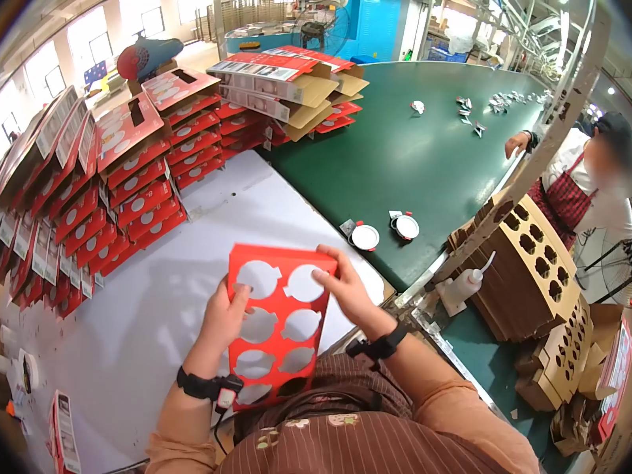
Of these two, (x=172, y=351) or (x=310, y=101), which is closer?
(x=172, y=351)

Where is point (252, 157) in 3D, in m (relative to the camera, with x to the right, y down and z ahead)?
(-0.233, -0.291, 0.842)

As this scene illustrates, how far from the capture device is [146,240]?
0.60 m

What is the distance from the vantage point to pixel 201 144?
0.64 metres

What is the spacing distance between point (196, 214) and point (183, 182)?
13.2cm

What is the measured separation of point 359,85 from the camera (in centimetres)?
75.9

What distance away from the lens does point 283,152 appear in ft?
2.80

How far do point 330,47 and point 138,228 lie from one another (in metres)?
2.16

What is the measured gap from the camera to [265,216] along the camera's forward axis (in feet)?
2.30

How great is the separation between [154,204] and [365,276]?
1.939 ft

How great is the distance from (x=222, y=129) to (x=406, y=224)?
63.6 cm

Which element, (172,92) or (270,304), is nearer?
(270,304)

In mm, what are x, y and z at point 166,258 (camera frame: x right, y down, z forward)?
(-445, 62, 625)

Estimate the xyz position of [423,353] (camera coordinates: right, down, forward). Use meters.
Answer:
(0.172, 0.185, 0.329)

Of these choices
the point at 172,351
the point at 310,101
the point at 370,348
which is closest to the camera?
the point at 370,348

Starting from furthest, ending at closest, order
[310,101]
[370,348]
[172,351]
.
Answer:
[310,101], [172,351], [370,348]

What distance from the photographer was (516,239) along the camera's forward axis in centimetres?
45.0

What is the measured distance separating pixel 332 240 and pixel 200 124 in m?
0.52

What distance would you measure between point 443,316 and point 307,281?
42.1 cm

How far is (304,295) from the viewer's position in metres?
0.39

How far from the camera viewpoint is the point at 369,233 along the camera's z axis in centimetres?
65.4

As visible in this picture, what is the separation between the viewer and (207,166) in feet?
2.48
